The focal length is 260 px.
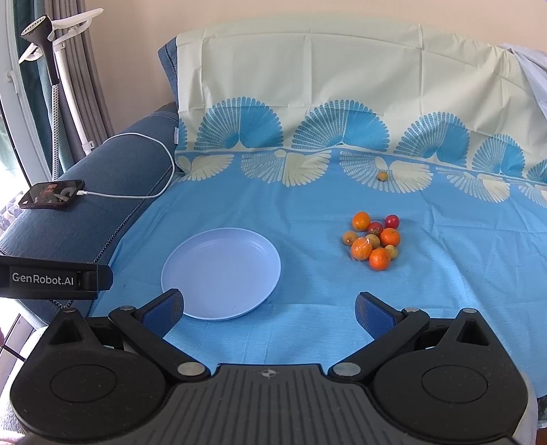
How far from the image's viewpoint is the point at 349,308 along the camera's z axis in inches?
14.03

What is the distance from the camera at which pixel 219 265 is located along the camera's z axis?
1.433 ft

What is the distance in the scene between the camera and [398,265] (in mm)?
415

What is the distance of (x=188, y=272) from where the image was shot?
16.62 inches

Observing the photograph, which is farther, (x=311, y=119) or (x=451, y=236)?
(x=311, y=119)

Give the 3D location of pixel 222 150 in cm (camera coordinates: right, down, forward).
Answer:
(-15.0, -21.2, 75.0)

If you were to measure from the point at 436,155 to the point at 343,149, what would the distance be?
281 mm

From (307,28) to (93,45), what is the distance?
2.920 feet

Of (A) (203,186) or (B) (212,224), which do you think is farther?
(A) (203,186)

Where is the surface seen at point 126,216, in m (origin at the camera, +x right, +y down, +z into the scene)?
(-0.315, -0.016, 0.507)

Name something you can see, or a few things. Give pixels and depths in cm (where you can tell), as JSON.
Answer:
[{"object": "pale blue plate", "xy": [221, 273], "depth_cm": 42.4}, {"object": "clothes steamer stand", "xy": [57, 64]}, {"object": "phone", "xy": [52, 194], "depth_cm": 36.3}]

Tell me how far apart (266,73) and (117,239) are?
553mm

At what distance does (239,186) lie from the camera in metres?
0.63

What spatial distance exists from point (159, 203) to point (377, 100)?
62.2 centimetres

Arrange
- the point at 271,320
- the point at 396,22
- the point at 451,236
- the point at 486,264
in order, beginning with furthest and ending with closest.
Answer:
the point at 396,22 → the point at 451,236 → the point at 486,264 → the point at 271,320

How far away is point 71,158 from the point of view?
756 mm

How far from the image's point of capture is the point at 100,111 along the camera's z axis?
2.908 feet

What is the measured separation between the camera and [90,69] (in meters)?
0.76
